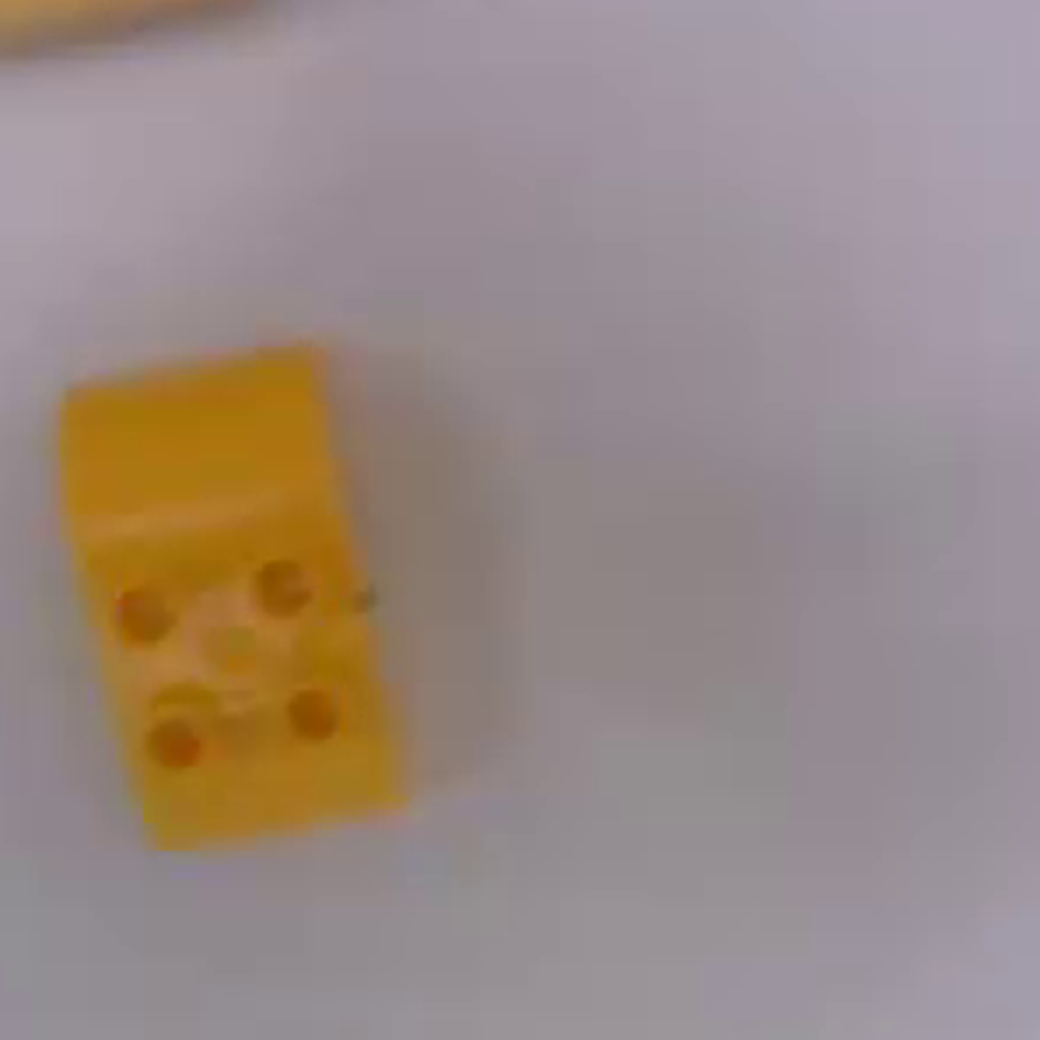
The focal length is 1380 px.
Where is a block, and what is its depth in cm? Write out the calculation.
Pixel: (236, 593)
Endpoints: (178, 369), (276, 832)
Size in pixels = sqrt((276 - 178)^2 + (832 - 369)^2) = 473 px
Real size: about 5.6 cm
Depth = focal length * real size / size in pixels = 1380 * 5.6 / 473 = 16.3 cm
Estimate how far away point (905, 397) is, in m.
0.177
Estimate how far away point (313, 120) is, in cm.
16.5
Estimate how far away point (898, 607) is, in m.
0.183
